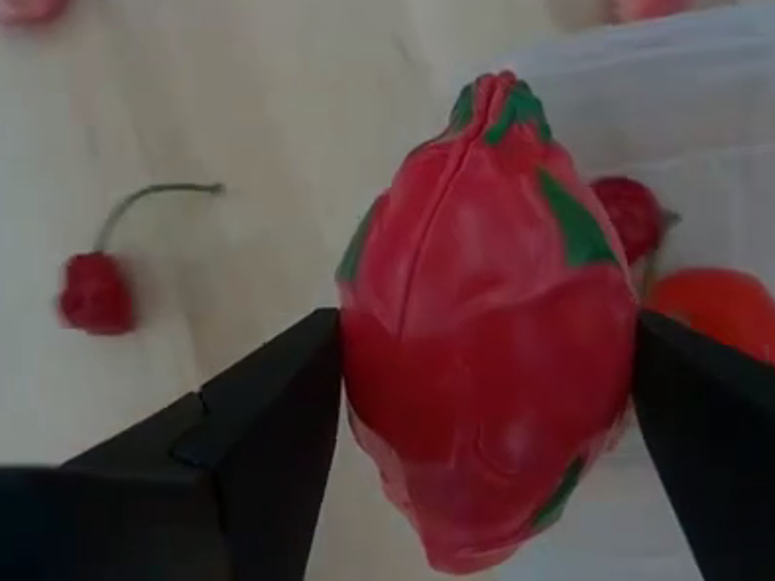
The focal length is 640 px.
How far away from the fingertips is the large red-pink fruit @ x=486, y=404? 2.5cm
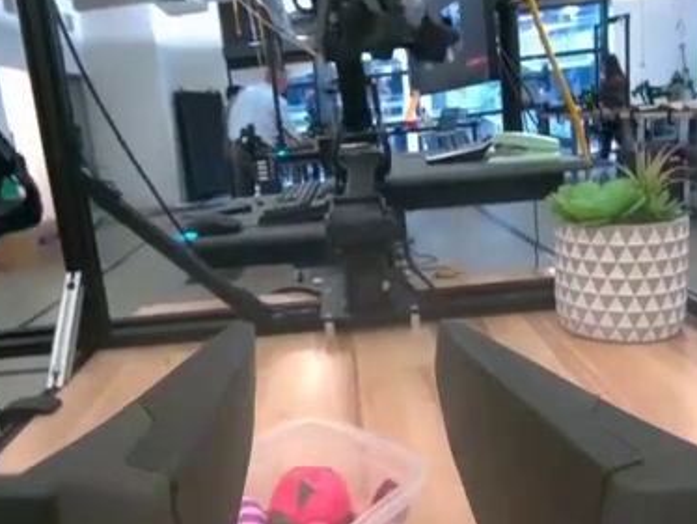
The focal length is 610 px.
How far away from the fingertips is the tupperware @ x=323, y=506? 28.4cm
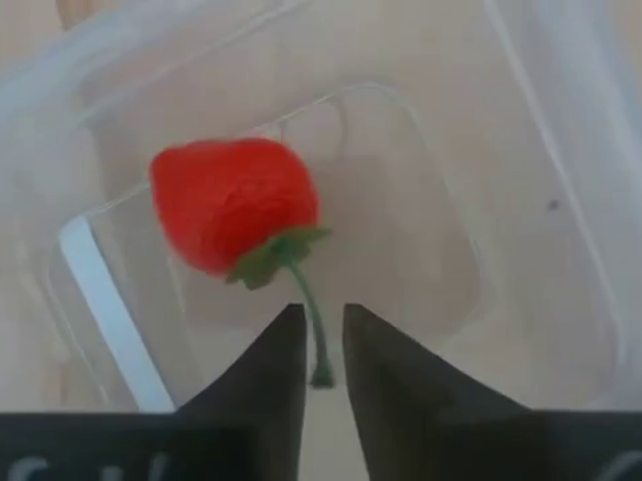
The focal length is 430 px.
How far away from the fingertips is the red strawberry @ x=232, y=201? 3.7cm
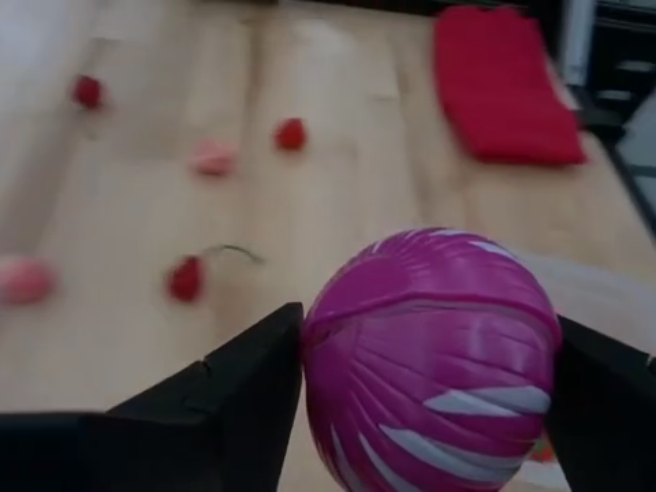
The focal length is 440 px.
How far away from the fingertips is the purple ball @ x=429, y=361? 3.3cm
